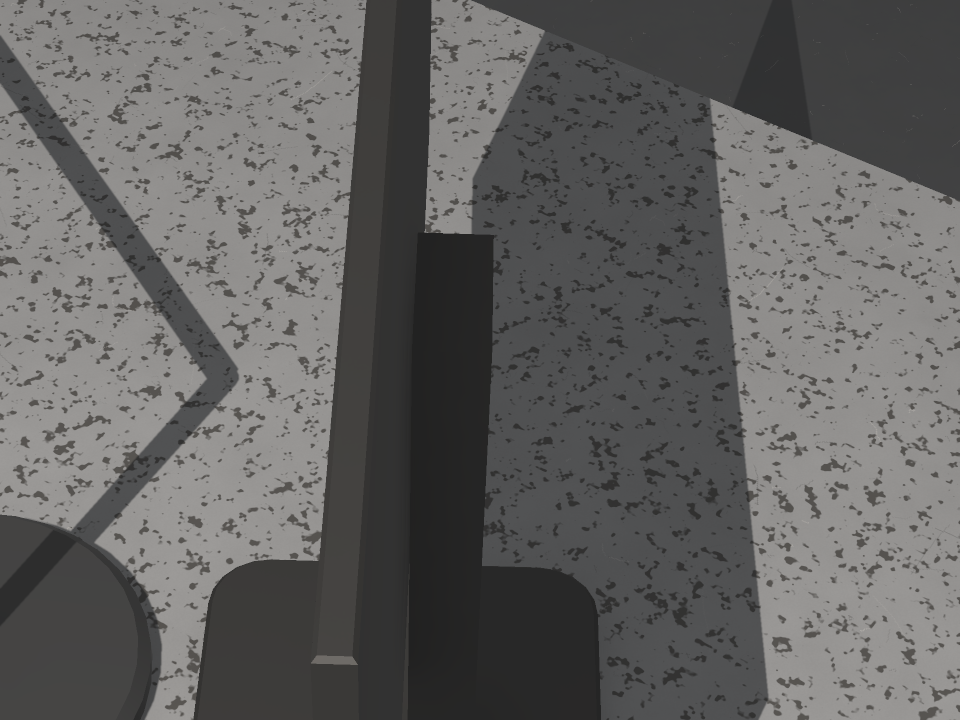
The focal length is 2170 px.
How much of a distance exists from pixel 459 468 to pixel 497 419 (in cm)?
32.6

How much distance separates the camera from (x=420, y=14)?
72.3 cm

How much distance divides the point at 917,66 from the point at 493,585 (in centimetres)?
156.5

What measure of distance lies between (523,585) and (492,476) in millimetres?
74

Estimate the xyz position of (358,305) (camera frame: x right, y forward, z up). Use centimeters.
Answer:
(-2.4, 42.6, 1.1)

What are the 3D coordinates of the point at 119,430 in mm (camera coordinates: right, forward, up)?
(-170, 1027, -33)

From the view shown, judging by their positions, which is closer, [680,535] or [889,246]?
[680,535]

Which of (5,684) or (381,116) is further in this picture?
(5,684)

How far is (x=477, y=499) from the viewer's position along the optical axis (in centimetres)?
72.5

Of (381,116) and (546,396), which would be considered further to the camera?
(546,396)

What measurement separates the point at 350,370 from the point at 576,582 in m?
0.558

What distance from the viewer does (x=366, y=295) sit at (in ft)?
1.404

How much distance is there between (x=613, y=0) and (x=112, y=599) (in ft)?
5.361

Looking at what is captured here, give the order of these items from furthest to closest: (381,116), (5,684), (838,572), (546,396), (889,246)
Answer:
(889,246) > (546,396) > (838,572) > (5,684) > (381,116)

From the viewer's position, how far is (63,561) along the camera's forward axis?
3.109ft

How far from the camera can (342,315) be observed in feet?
1.392

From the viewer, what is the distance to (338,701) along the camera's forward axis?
0.374 metres

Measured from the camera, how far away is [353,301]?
427 mm

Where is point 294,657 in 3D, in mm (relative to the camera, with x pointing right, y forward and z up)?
(-79, 925, -127)

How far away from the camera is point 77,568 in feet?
3.101

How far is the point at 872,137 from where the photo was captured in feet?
7.538

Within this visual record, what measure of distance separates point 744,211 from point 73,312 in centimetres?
35.4

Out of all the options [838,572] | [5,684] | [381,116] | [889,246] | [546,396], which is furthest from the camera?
[889,246]
